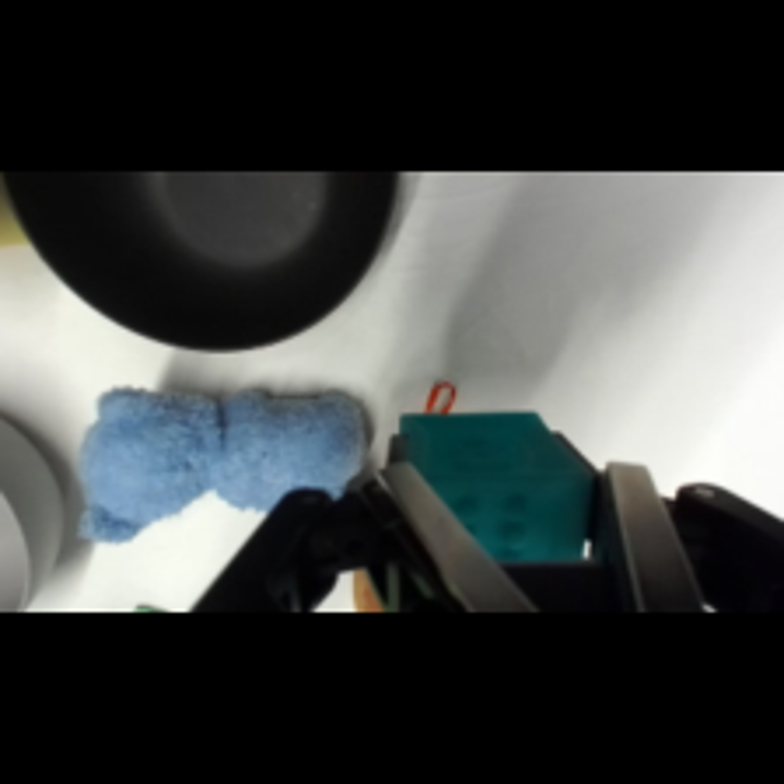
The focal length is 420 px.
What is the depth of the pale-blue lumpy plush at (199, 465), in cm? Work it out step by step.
Actual size ≈ 13.8 cm
Edge pixels: (82, 465), (362, 465)
Size in the image = 362 - 82 = 280 px
Distance = focal length * actual size / size in the image = 420 * 13.8 / 280 = 20.7 cm
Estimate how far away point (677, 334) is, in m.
0.259
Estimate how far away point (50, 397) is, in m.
0.270
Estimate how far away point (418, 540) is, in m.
0.088
